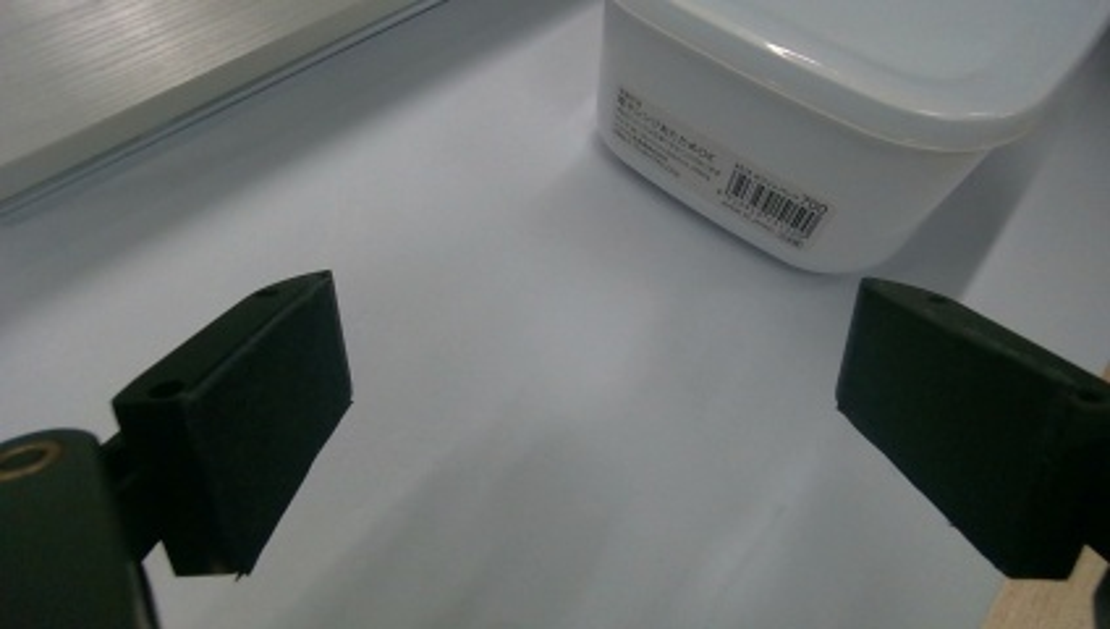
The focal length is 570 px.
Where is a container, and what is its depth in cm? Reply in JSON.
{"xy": [810, 119], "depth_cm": 12.8}
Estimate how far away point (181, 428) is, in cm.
6.4
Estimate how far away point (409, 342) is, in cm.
15.3
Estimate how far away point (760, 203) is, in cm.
15.4
